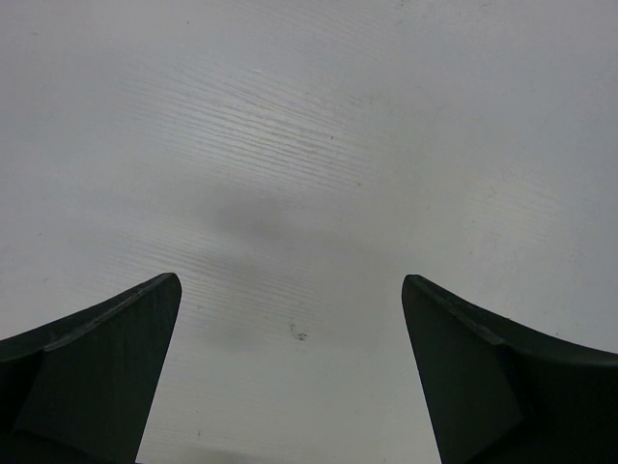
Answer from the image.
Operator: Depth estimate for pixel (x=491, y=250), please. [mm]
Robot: 314
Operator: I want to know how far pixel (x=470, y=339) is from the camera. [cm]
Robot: 9.0
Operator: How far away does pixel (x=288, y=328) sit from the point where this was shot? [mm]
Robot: 301
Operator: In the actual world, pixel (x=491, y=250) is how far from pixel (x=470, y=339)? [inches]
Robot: 9.9
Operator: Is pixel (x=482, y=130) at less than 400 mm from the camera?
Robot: yes
